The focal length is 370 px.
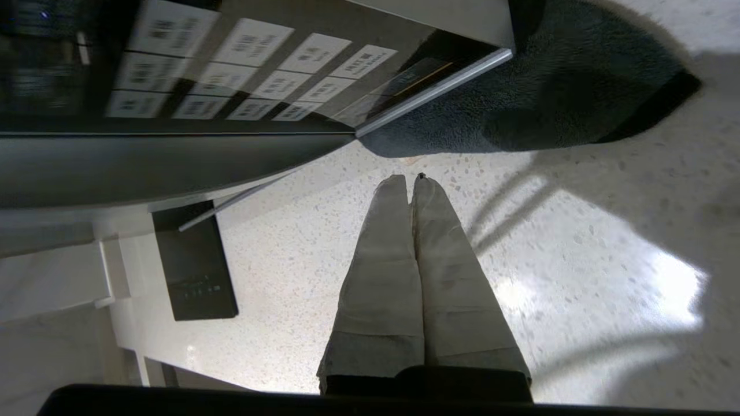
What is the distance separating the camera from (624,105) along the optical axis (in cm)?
14.2

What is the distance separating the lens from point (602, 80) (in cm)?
14.3

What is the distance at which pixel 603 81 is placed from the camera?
0.143 metres

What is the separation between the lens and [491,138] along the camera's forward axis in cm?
18.0

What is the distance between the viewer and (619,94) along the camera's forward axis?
0.142 m
